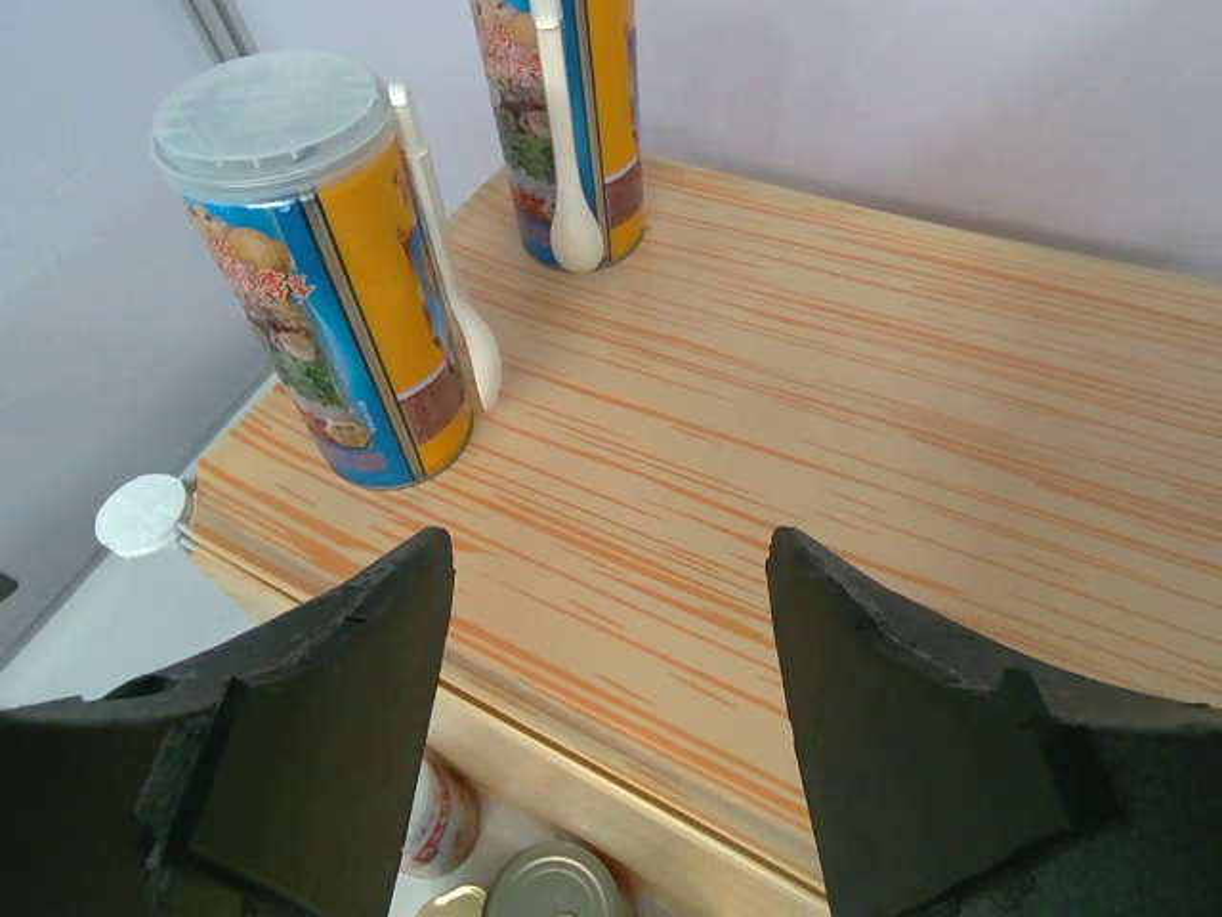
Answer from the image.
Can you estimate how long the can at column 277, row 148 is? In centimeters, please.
15.2 centimeters.
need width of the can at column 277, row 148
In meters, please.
0.061 meters.
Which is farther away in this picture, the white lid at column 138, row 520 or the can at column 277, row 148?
The white lid.
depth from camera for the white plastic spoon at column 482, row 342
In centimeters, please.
28.5 centimeters.
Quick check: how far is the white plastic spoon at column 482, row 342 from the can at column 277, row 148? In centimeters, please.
10.6 centimeters.
